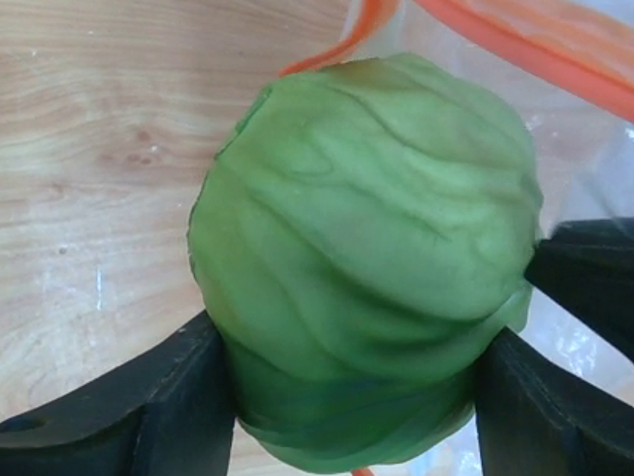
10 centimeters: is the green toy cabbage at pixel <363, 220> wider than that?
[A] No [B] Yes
A
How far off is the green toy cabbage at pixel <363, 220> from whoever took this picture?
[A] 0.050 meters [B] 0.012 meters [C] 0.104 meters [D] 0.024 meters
C
